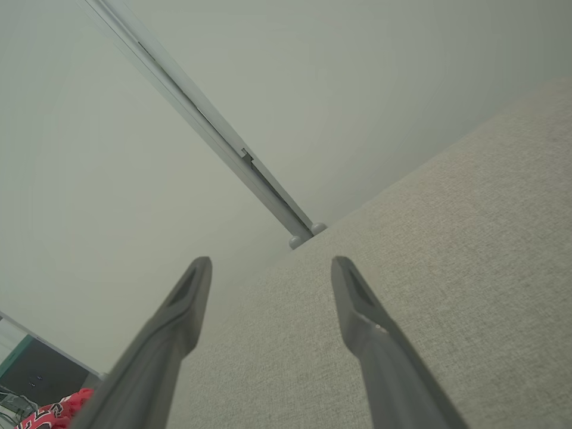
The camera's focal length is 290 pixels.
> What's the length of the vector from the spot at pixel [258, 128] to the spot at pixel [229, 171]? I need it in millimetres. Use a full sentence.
The spot at pixel [258, 128] and the spot at pixel [229, 171] are 129 millimeters apart.
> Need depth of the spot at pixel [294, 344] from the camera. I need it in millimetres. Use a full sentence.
Judging by eye, the spot at pixel [294, 344] is 277 millimeters from the camera.
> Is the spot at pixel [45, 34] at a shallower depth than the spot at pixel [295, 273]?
no
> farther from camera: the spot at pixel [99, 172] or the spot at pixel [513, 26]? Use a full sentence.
Measured from the camera, the farther of the spot at pixel [99, 172] and the spot at pixel [513, 26] is the spot at pixel [99, 172].
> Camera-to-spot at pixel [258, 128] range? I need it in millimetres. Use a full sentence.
The estimated depth of the spot at pixel [258, 128] from the camera is 673 millimeters.
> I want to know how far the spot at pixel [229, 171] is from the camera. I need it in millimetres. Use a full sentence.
In this image, the depth of the spot at pixel [229, 171] is roughly 726 millimeters.
